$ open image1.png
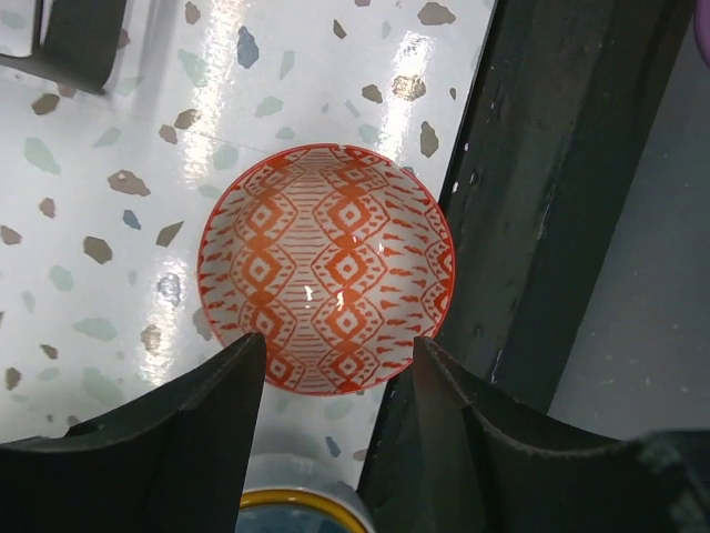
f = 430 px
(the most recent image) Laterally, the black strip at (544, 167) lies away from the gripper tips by 11.8 centimeters right.
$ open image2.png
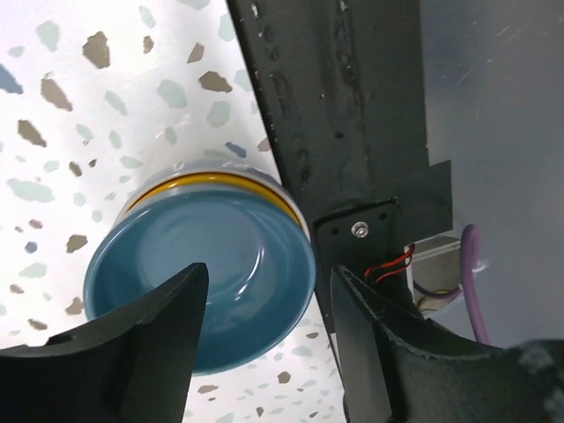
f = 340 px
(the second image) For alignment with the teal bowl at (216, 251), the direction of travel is left.
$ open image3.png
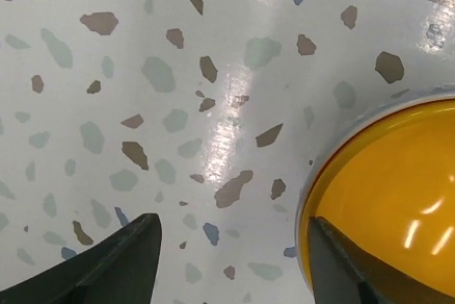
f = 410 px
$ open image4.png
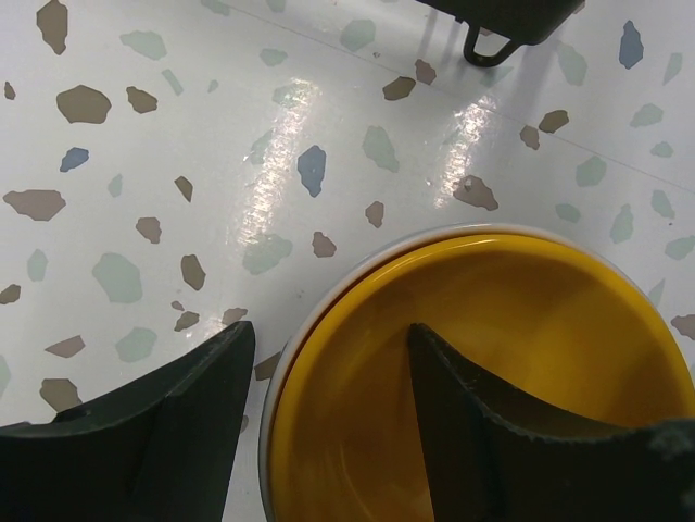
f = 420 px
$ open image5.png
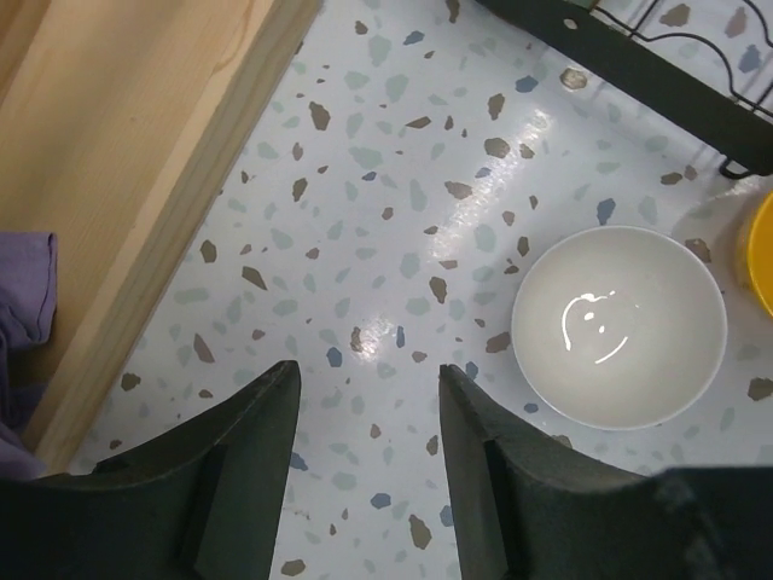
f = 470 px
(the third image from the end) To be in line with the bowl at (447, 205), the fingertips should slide 8.8 centimeters right.
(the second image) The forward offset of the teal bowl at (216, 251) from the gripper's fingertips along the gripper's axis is 4.9 centimeters.
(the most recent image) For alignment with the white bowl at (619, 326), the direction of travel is right.
